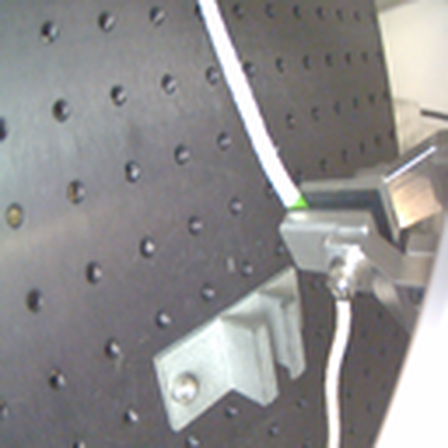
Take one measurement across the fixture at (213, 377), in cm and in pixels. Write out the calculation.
Physical size ≈ 6.9 cm
Edges: (164, 411), (298, 322)
Size in the image = √((298 - 164)² + (411 - 322)²) = 161 px
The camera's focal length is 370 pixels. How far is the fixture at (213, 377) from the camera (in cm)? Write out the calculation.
Depth = focal length · physical size / size in the image = 370 · 6.9 / 161 = 15.9 cm
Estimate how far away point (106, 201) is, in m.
0.139
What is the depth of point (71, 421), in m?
0.129
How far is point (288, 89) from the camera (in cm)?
20.1
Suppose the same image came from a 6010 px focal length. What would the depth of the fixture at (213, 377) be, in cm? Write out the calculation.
Depth = focal length · physical size / size in the image = 6010 · 6.9 / 161 = 257.6 cm
